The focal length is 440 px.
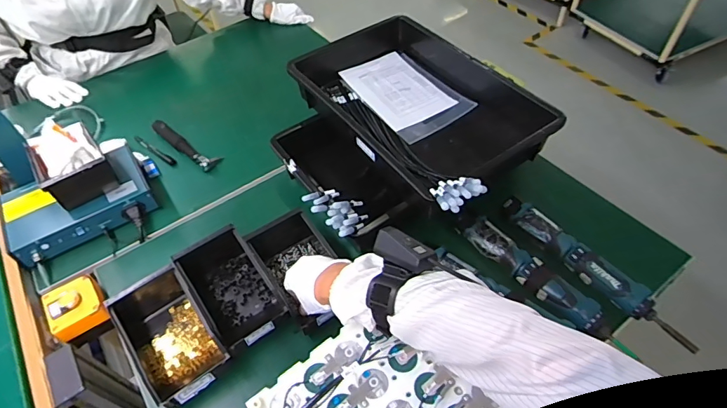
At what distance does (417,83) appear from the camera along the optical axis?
2.919 feet

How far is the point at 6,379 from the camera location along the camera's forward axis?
0.592 meters

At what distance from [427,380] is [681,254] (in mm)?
521

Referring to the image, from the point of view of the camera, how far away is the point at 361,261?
20.35 inches

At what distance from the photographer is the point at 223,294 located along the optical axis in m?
0.697

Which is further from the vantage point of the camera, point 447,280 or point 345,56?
point 345,56

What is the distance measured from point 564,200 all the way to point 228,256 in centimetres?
62.4

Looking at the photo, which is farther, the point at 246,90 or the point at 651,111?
the point at 651,111

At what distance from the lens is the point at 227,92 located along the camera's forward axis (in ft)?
3.460

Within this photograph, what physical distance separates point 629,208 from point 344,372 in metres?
2.114

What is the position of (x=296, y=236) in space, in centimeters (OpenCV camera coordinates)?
(-11.7, 5.7, 76.2)

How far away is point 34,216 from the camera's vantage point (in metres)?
0.741

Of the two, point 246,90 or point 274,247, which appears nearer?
point 274,247

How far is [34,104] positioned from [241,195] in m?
0.628

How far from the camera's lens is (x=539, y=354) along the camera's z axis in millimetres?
333

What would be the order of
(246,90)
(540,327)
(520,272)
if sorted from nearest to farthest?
1. (540,327)
2. (520,272)
3. (246,90)

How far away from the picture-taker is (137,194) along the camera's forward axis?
77.9 centimetres

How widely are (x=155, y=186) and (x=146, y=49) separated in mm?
505

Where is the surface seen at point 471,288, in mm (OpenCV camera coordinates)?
(103, 81, 418)

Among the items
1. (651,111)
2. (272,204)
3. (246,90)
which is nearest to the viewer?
(272,204)

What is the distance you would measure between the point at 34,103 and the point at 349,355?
1023 millimetres

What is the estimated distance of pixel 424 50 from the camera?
0.902 meters

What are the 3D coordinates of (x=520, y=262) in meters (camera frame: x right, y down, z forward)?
(0.247, 0.092, 0.690)
